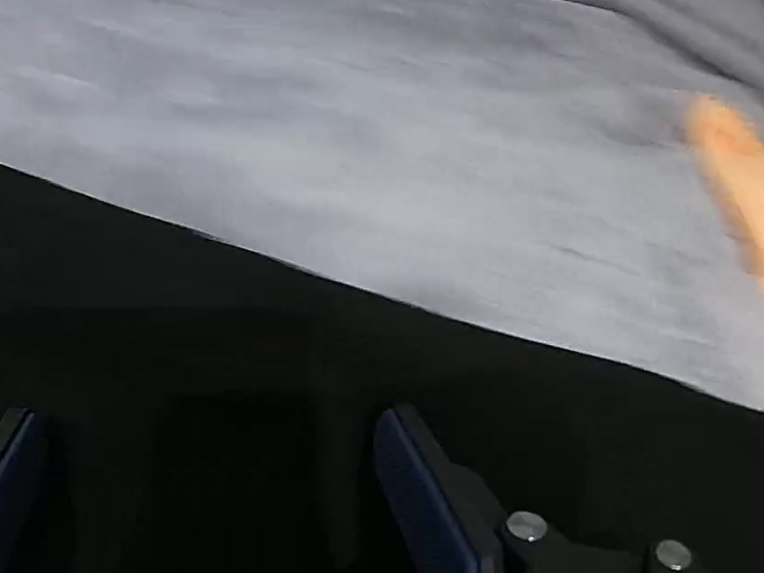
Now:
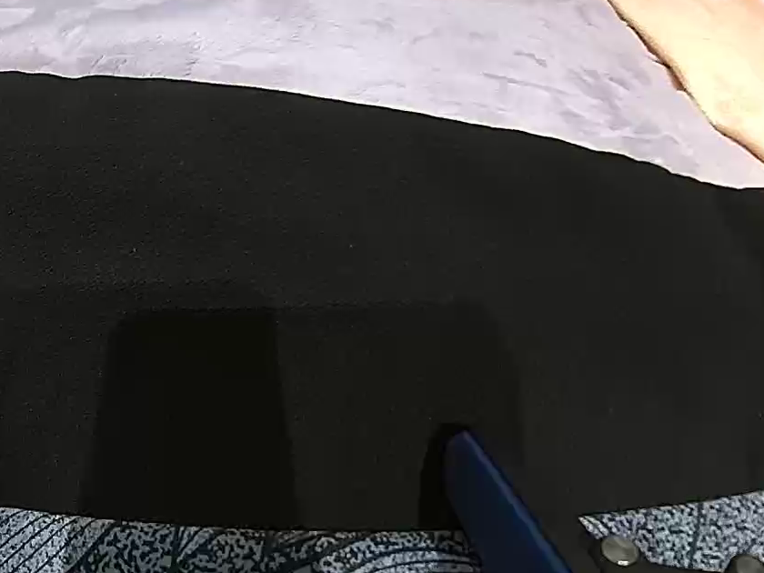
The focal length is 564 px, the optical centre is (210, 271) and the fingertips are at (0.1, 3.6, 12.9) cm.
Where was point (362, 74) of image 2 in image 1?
[423, 229]
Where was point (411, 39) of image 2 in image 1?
[485, 189]
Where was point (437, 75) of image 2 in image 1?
[500, 240]
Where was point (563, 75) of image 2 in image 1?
[631, 248]
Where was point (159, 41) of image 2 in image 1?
[222, 155]
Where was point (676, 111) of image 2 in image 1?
[739, 302]
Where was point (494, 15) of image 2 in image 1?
[576, 167]
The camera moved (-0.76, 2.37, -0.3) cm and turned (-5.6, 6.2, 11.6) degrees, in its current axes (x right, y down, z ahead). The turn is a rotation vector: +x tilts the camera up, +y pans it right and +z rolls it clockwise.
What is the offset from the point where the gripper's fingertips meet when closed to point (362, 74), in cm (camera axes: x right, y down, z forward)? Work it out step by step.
In image 1: (423, 229)
Lens distortion: too large to triangulate
Depth ≈ 17.3 cm
Right of the camera ≈ 5.0 cm
Down from the camera ≈ -6.5 cm
Offset = (right, down, depth) − fingertips = (5.0, -6.5, 17.3) − (0.1, 3.6, 12.9) = (4.9, -10.1, 4.4) cm
Is that point where the fingertips would close? no
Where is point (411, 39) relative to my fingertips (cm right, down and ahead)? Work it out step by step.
In image 1: (485, 189)
Lens distortion: too large to triangulate
Depth ≈ 18.9 cm
Right of the camera ≈ 7.6 cm
Down from the camera ≈ -8.7 cm
Offset = (right, down, depth) − fingertips = (7.6, -8.7, 18.9) − (0.1, 3.6, 12.9) = (7.5, -12.3, 6.0) cm
Is that point where the fingertips would close? no
